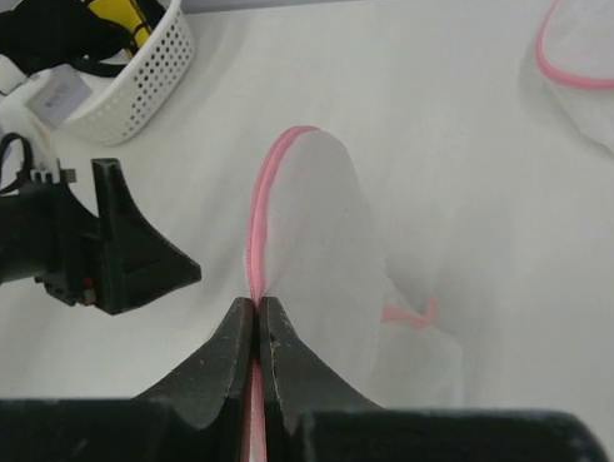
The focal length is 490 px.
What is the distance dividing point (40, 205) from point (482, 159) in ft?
1.163

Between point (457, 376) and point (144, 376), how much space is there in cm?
27.9

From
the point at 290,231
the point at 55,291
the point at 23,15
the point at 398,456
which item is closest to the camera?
the point at 398,456

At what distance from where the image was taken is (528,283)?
0.378 m

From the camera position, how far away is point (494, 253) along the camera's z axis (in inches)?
15.64

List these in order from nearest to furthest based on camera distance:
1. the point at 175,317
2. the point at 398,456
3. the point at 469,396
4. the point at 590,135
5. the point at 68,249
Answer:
the point at 398,456, the point at 68,249, the point at 469,396, the point at 590,135, the point at 175,317

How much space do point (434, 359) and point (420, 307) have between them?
0.043 m

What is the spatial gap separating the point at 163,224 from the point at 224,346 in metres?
0.455

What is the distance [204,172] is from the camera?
54.9 centimetres

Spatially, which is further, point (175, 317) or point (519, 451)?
point (175, 317)

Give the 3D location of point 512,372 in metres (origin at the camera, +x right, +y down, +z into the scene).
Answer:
(0.144, 0.100, 0.353)

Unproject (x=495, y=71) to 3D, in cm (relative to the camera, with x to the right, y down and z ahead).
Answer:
(17.8, -15.0, 48.0)

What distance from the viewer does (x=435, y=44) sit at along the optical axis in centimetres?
52.3

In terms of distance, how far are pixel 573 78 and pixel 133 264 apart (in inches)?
13.39

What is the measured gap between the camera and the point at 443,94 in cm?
48.8

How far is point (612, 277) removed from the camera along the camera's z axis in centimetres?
36.1

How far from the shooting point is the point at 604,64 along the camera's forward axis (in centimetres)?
35.3

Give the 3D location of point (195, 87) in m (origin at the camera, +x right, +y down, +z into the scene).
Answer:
(-0.144, -0.185, 0.627)

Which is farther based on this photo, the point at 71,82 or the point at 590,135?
the point at 590,135

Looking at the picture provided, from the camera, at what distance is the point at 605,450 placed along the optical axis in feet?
1.033

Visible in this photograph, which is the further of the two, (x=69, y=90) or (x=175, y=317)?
(x=175, y=317)

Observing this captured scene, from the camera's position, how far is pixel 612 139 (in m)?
0.389

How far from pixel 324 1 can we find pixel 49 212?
466 mm
